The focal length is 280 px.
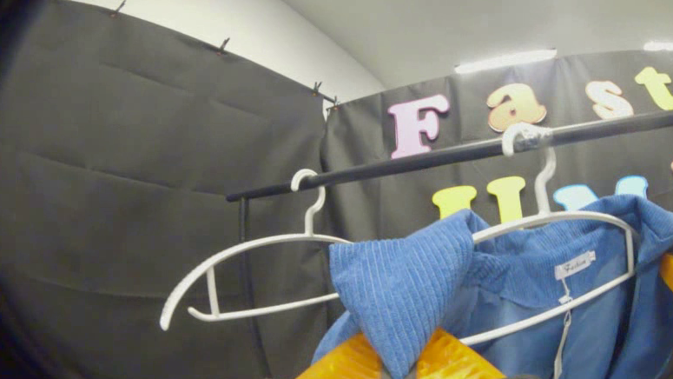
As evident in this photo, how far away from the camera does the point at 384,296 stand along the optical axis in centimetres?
11.6

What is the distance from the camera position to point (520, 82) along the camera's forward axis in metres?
0.909

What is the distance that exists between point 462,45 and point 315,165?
236.4cm

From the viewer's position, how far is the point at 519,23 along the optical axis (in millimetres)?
1773

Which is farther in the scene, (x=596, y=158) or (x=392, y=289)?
(x=596, y=158)

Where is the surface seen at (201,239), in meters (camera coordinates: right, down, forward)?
(-0.474, 0.197, 0.875)

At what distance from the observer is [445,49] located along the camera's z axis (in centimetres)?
250.6

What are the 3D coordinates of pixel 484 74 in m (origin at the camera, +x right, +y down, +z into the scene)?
(0.659, -0.603, 1.034)

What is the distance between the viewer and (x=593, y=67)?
26.22 inches

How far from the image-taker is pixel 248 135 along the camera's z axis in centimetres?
112.8

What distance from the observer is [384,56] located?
2768 millimetres

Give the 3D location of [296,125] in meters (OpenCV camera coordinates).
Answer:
(-0.208, -0.356, 1.347)

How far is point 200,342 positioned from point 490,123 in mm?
1428

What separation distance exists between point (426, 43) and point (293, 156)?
2.256 metres

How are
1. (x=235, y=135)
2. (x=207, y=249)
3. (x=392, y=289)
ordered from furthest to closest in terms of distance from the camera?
(x=235, y=135), (x=207, y=249), (x=392, y=289)

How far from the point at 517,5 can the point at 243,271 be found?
2855mm

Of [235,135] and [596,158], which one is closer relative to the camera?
[596,158]

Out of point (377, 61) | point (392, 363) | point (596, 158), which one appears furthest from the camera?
point (377, 61)

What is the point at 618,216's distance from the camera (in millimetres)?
158

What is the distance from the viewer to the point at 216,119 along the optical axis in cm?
102.8

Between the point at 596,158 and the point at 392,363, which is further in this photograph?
the point at 596,158

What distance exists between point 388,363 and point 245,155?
110.8 cm

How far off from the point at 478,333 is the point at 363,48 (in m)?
3.109
